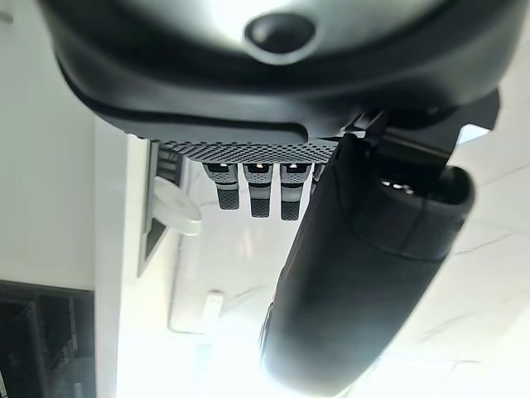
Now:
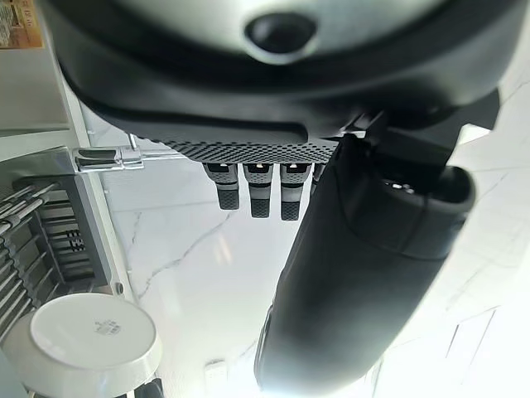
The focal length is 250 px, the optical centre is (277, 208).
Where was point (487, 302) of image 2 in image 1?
[457, 346]
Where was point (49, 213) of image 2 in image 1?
hidden
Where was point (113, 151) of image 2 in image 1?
hidden
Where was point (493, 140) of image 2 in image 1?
[490, 195]
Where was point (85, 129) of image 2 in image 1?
hidden
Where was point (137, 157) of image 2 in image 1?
hidden
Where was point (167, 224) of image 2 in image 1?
hidden
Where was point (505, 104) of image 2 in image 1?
[507, 168]
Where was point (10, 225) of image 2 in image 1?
hidden
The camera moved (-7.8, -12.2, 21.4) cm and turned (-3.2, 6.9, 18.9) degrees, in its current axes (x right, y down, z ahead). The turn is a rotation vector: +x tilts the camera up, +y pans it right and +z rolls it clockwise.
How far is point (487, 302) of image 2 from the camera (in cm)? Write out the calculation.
In image 1: (457, 346)
Lens distortion: small
With the camera's turn undone = (457, 346) rotated by (3.2, -6.9, -18.9) degrees = (440, 265)
Disparity in x = 440 − 487 = -47 px
Pixels from centre = 440 − 277 = 163 px
Depth = (focal length × move right − pixels from centre × move ahead) ÷ disparity = (250 × (-7.8) − 163 × 21.4) ÷ (-47) = (-1950 − 3488.2) ÷ (-47) = -5438.2 ÷ (-47) = 115.7 cm
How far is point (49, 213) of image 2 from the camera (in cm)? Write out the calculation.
In image 1: hidden, so can't triangulate
Depth ≈ 36.9 cm
